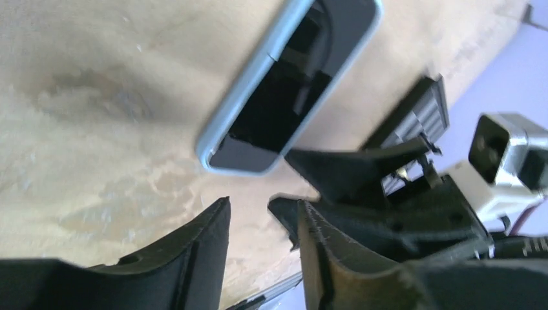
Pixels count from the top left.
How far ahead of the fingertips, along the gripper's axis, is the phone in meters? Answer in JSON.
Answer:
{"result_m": 0.086}
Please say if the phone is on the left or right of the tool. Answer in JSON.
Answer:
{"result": "right"}
